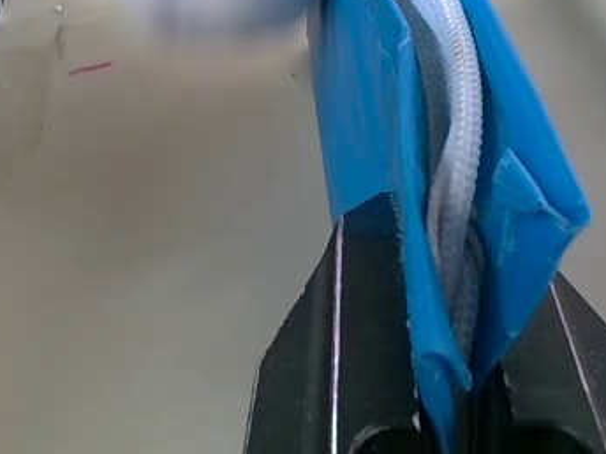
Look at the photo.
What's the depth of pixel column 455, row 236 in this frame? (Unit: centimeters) 7.0
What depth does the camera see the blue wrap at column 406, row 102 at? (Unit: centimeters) 7.9
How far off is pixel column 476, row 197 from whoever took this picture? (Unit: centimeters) 7.0
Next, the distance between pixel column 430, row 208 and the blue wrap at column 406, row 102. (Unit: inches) 0.6
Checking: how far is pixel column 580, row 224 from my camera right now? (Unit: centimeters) 5.9
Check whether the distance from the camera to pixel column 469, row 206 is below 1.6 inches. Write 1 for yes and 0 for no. 0
